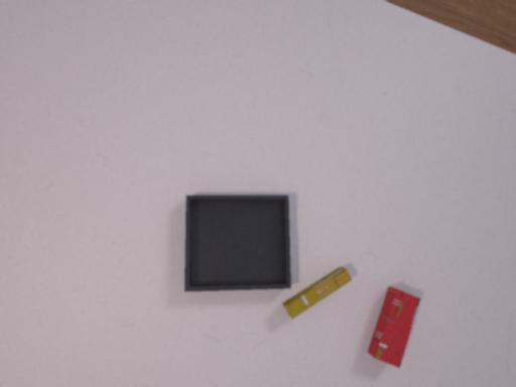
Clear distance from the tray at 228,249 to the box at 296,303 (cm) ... 1.0 centimeters
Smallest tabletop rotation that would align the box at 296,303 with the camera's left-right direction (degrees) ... 30 degrees
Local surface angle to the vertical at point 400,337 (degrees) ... 90 degrees
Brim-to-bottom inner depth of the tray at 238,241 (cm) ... 1.2 centimeters
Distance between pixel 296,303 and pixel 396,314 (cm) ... 9.0 centimeters
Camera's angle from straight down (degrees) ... 10 degrees
